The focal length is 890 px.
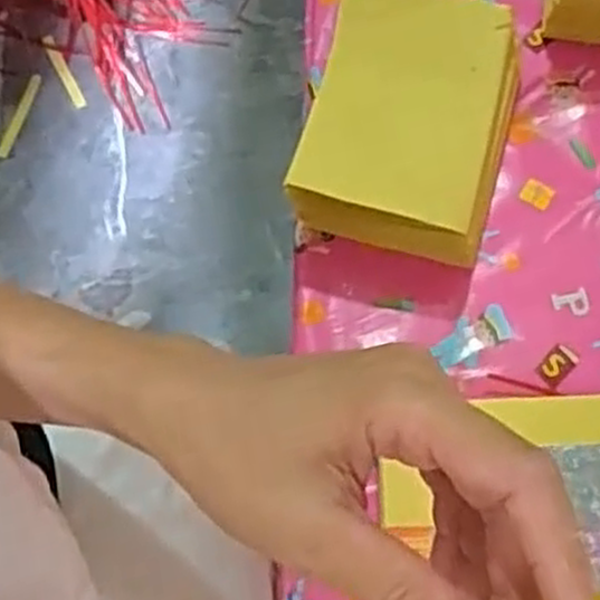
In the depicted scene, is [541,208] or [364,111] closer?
[364,111]

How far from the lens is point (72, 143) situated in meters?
1.486

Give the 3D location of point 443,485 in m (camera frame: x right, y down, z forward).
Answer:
(0.047, 0.059, 0.295)

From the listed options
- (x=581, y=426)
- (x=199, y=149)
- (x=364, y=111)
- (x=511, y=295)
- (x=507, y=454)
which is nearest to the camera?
(x=507, y=454)

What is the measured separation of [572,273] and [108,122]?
1.053m

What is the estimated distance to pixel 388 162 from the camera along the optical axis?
53.2cm

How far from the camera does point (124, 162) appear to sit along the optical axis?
57.77 inches

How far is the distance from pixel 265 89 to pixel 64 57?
34.6 cm

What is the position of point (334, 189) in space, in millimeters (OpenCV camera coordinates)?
(21, -66, 528)

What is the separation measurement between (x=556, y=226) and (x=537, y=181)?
0.034 m

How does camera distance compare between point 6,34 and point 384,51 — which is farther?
point 6,34

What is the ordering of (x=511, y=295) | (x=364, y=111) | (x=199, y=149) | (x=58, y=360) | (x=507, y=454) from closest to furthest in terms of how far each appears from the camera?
(x=507, y=454) → (x=58, y=360) → (x=364, y=111) → (x=511, y=295) → (x=199, y=149)

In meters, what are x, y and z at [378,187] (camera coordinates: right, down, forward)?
(0.047, -0.068, 0.528)

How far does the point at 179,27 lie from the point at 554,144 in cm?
102.0

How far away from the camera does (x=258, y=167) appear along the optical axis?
1.446 meters

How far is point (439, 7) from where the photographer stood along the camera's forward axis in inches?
21.72

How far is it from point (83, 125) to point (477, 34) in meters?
1.060

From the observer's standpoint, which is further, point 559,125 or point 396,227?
point 559,125

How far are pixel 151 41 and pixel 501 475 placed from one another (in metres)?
1.381

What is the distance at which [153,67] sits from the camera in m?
1.498

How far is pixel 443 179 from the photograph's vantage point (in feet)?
1.723

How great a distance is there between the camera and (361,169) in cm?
53.1

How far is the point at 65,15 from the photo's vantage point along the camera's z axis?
147.9 centimetres
